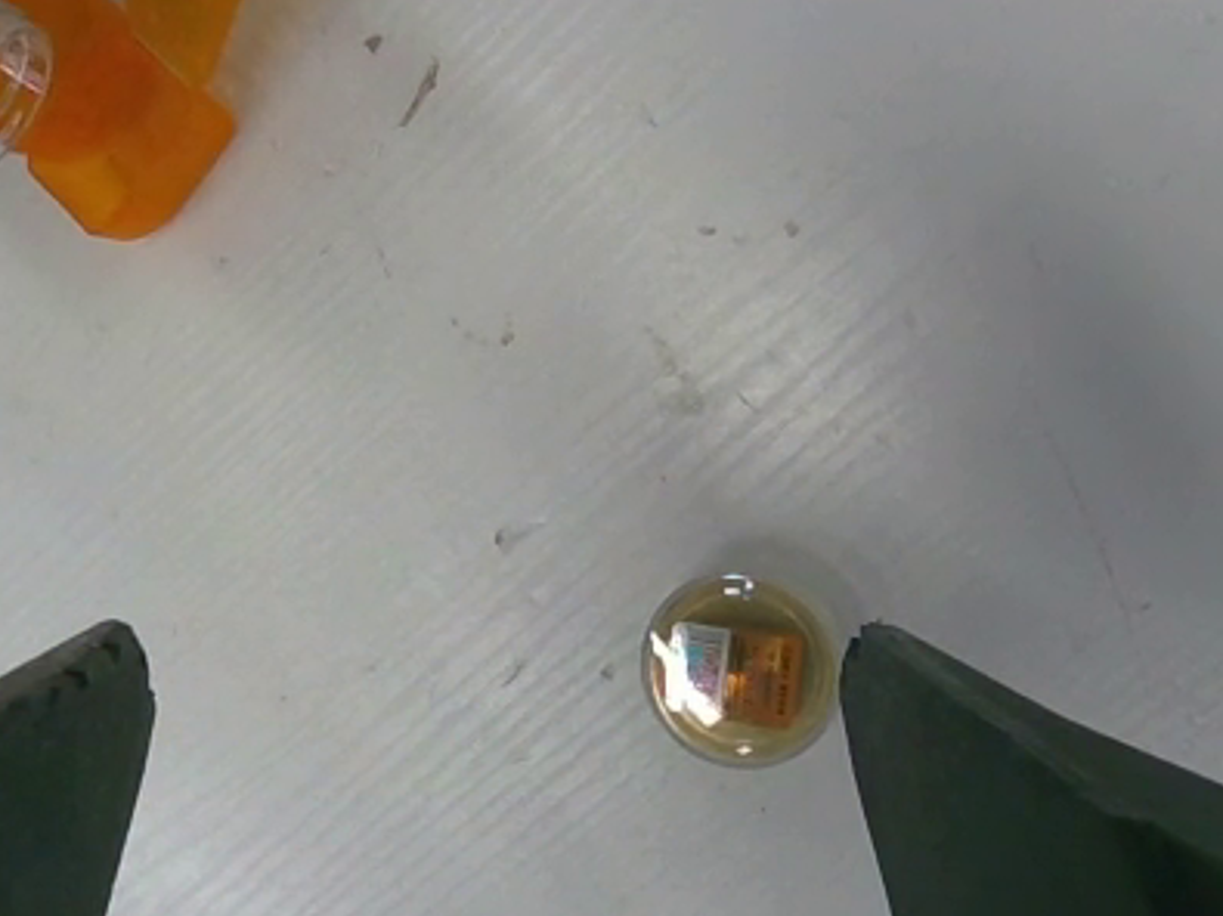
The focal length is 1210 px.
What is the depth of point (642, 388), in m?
0.251
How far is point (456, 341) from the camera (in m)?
0.263
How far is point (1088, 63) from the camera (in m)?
0.220
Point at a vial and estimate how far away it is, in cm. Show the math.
Location: (741, 666)
Edges: (739, 577), (739, 765)
Size in the image = 765 - 577 = 188 px
Actual size: about 3.7 cm
Distance = focal length * actual size / size in the image = 1210 * 3.7 / 188 = 23.8 cm
